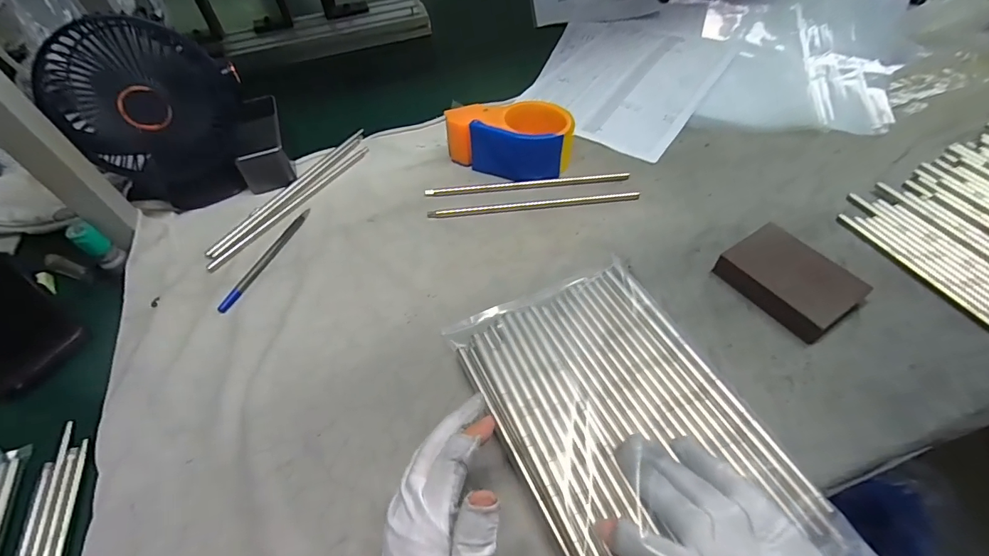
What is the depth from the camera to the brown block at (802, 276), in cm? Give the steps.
Opposite edges: (741, 240), (842, 317)
True size parallel to the image plane ≈ 11.0 cm
Apparent size = √((842 - 741)² + (317 - 240)²) = 127 px
Focal length ≈ 440 px
Depth = focal length · true size / apparent size = 440 · 11.0 / 127 = 38.1 cm
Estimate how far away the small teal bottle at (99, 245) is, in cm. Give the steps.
Opposite edges: (70, 224), (122, 267)
True size parallel to the image plane ≈ 6.5 cm
Apparent size = √((122 - 70)² + (267 - 224)²) = 67 px
Depth = focal length · true size / apparent size = 440 · 6.5 / 67 = 42.7 cm
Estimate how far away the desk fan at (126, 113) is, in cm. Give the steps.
Opposite edges: (31, 68), (246, 187)
True size parallel to the image plane ≈ 25.1 cm
Apparent size = √((246 - 31)² + (187 - 68)²) = 246 px
Depth = focal length · true size / apparent size = 440 · 25.1 / 246 = 44.9 cm
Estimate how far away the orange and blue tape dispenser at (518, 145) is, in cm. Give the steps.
Opposite edges: (448, 146), (574, 137)
True size parallel to the image plane ≈ 14.3 cm
Apparent size = √((574 - 448)² + (146 - 137)²) = 126 px
Depth = focal length · true size / apparent size = 440 · 14.3 / 126 = 49.9 cm
